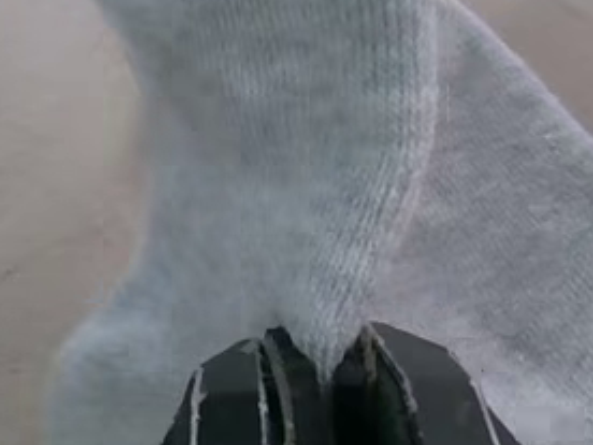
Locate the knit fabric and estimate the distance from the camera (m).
x=263, y=31, 0.094 m

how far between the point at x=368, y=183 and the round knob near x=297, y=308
round knob not found

